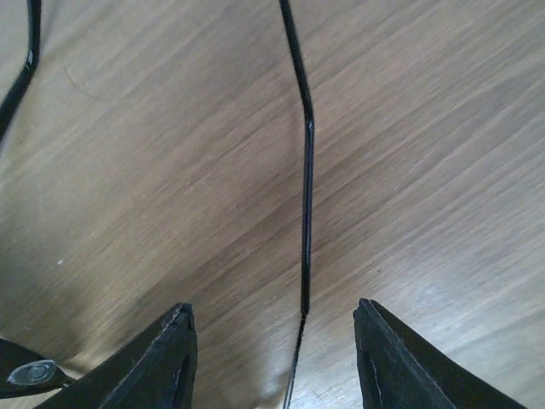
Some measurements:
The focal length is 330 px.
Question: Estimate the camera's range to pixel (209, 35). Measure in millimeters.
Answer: About 123 millimeters

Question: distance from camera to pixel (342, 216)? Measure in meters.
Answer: About 0.119 meters

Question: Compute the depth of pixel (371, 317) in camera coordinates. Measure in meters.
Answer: About 0.082 meters

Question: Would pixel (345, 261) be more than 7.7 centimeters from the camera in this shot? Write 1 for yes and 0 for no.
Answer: 1

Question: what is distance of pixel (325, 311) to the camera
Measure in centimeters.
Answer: About 12.1 centimeters

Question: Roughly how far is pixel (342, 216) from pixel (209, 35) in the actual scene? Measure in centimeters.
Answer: About 8.3 centimeters

